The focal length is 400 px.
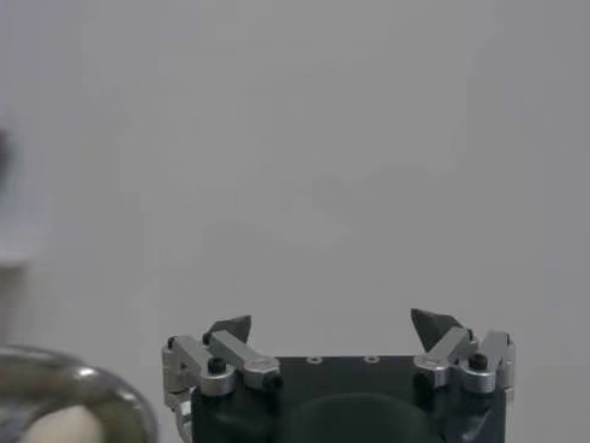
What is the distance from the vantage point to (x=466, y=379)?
0.145 m

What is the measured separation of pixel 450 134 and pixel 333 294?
0.281 m

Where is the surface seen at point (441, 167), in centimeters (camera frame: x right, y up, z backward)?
(20.6, 7.5, -54.6)

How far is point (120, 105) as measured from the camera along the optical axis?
0.880m

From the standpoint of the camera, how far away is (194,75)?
81.1 centimetres

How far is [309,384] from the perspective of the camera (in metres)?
0.148

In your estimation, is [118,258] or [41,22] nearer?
[118,258]

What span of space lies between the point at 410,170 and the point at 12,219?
0.904 meters

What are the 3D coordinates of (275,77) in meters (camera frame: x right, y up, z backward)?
(-0.034, 0.258, -0.718)

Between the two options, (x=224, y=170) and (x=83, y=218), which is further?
(x=83, y=218)

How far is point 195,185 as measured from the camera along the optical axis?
0.736 m

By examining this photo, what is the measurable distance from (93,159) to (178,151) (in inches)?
9.20

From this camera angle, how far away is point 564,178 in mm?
499

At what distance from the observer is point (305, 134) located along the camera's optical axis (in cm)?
65.7

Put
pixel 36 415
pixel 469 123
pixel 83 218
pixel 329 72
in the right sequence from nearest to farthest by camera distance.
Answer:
pixel 36 415
pixel 469 123
pixel 329 72
pixel 83 218

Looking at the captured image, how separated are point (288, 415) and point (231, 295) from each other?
20.64 inches

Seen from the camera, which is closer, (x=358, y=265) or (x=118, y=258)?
(x=358, y=265)

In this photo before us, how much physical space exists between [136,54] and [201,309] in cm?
60.1

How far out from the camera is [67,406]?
17.51 inches

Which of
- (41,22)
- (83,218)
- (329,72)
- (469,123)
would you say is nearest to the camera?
(469,123)

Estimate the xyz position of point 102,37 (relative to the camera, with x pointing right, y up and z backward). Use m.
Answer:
(-0.455, 0.434, -0.965)

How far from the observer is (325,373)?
155mm

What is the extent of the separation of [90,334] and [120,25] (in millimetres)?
693
